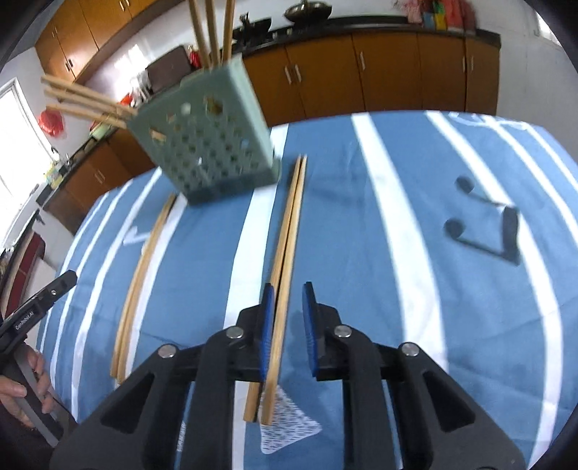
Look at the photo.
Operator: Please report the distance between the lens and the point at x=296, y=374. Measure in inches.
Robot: 4.9 in.
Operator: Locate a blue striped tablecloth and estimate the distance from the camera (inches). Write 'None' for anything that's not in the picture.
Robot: x=397, y=253, 6.1 in
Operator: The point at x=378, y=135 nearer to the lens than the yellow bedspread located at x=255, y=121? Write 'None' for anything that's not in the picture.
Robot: None
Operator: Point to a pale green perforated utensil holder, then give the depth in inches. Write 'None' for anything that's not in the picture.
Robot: x=213, y=141, 7.9 in
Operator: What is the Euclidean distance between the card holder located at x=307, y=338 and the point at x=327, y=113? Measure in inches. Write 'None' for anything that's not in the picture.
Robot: None
